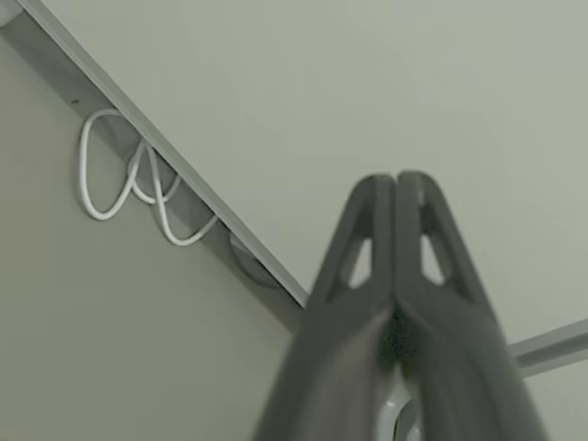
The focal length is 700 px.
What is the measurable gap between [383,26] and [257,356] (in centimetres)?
46.0

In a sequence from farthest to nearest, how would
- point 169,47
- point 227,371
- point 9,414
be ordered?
point 227,371
point 169,47
point 9,414

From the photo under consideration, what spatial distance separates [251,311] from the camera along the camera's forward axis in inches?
37.33

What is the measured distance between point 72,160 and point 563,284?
591 millimetres

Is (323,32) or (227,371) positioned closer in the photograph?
(323,32)

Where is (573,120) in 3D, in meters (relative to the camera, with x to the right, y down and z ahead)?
(0.294, -0.104, 0.693)

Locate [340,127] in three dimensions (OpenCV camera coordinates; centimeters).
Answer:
(5.2, -10.1, 75.6)

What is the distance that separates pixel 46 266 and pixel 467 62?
459mm

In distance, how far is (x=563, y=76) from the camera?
666mm

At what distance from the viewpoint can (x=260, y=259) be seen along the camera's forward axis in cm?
89.7

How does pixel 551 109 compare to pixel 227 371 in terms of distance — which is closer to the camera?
pixel 551 109

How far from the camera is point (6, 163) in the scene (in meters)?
0.731

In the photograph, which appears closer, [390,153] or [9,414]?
[9,414]

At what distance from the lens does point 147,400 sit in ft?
2.501

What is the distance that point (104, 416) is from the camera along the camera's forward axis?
716mm

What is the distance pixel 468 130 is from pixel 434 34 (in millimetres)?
118

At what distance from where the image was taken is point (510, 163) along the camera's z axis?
74.3cm

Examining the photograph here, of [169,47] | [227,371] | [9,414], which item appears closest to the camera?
[9,414]

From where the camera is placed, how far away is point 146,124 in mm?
800

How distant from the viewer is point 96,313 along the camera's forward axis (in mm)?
753

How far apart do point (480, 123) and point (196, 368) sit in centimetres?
42.0

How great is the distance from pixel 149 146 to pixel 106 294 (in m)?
0.204

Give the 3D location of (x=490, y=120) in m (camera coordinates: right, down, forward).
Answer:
(0.209, -0.106, 0.713)
